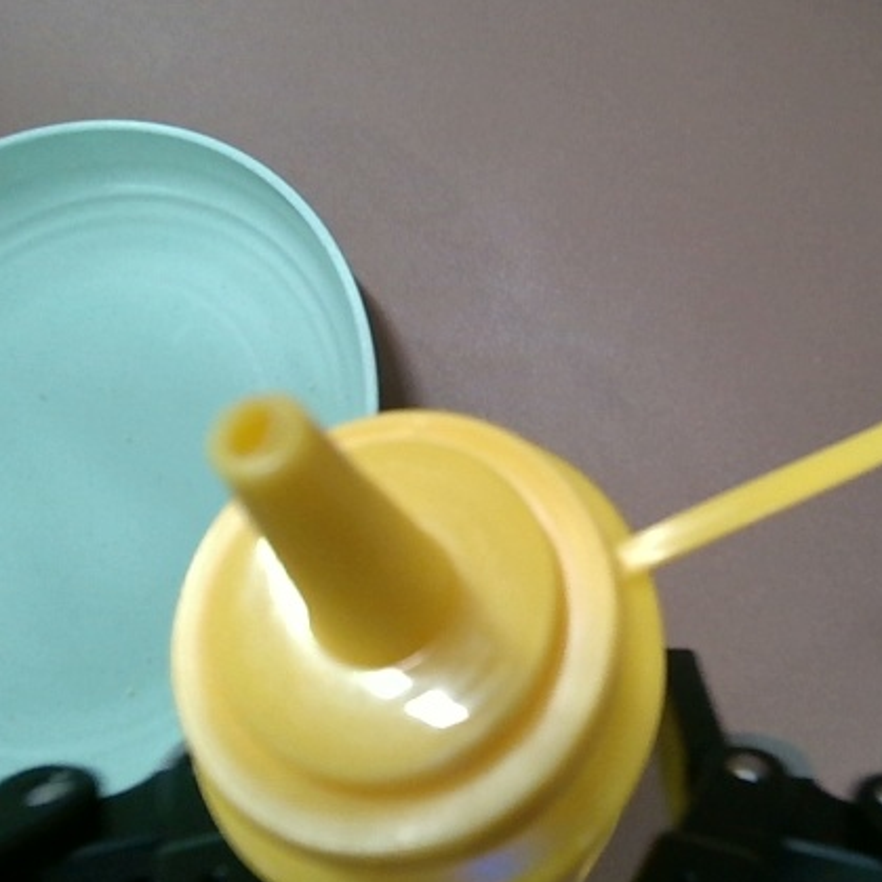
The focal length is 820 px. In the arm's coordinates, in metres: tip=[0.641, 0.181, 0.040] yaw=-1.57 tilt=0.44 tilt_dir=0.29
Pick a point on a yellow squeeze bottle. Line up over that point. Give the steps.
Yellow squeeze bottle: pixel (417, 638)
Spot straight below the gripper: (506, 687)
Gap right in the image ≈ 0.007 m, after correcting for the viewing angle (in raw pixels, the point is left of the landing spot)
Gap up in the image ≈ 0.009 m
Image right, in the arm's axes = (cos(yaw), sin(yaw)) = (cos(-1.57), sin(-1.57)) = (0.001, -1.000)
Image up, in the arm's axes = (-sin(yaw), cos(yaw)) = (1.000, 0.001)
Move = gap right × image right + gap up × image up = 0.007 × (0.001, -1.000) + 0.009 × (1.000, 0.001) = (0.009, -0.007) m
New position = tip + move = (0.641, 0.181) + (0.009, -0.007) = (0.650, 0.174) m
Distance to move = √(0.009² + (-0.007)²) = 0.011 m
Lined up already (within 0.02 m)? 0.011 < 0.02, so yes
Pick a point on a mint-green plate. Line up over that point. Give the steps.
Mint-green plate: pixel (99, 281)
Spot straight below the gripper: (506, 687)
Gap right in the image ≈ -0.135 m
Gap up in the image ≈ 0.117 m
Image right, in the arm's axes = (cos(yaw), sin(yaw)) = (cos(-1.57), sin(-1.57)) = (0.001, -1.000)
Image up, in the arm's axes = (-sin(yaw), cos(yaw)) = (1.000, 0.001)
Move = gap right × image right + gap up × image up = -0.135 × (0.001, -1.000) + 0.117 × (1.000, 0.001) = (0.117, 0.135) m
New position = tip + move = (0.641, 0.181) + (0.117, 0.135) = (0.758, 0.316) m
Distance to move = √(0.117² + 0.135²) = 0.179 m
Lined up already (within 0.02 m)? 0.179 ≥ 0.02, so no
